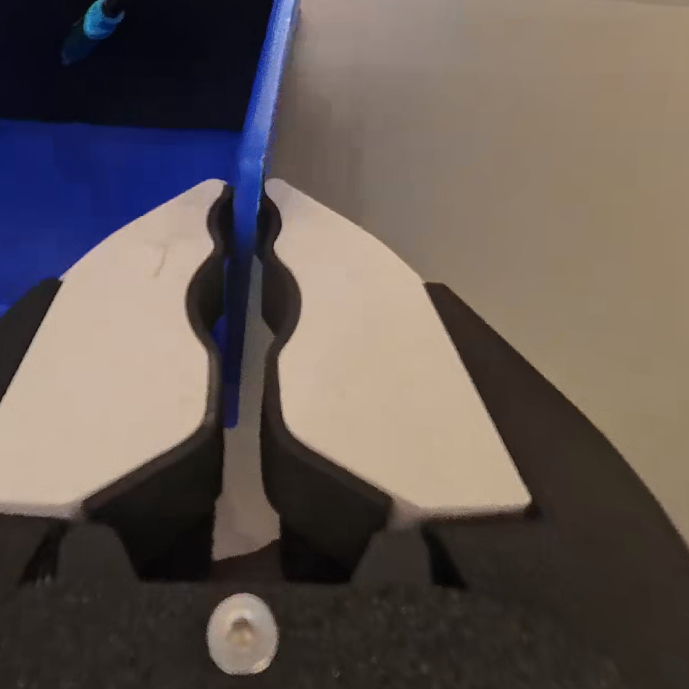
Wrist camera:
Operator: Depth of the spot at (x=526, y=267) minus depth of the blue plug located at (x=96, y=21)?
1) 18 mm
2) 34 mm
3) 62 mm
Robot: 3
Operator: Depth check: which is nearer the camera, the spot at (x=81, y=161) or the spot at (x=283, y=281)?
1) the spot at (x=81, y=161)
2) the spot at (x=283, y=281)
Robot: 2
Operator: I need the actual distance from the blue plug located at (x=96, y=21) to the spot at (x=81, y=161), not the on-screen one.
1) 127 mm
2) 62 mm
3) 30 mm
Robot: 2
Operator: distance from camera to the spot at (x=448, y=102)?
1) 420 mm
2) 287 mm
Robot: 2
Operator: Length of the straight line joining the spot at (x=448, y=102) and the spot at (x=283, y=281)?
1) 141 mm
2) 86 mm
3) 373 mm
4) 229 mm
Robot: 4
Operator: Would the spot at (x=671, y=131) be more than 120 mm from the camera in this shot?
1) No
2) Yes
Robot: 2
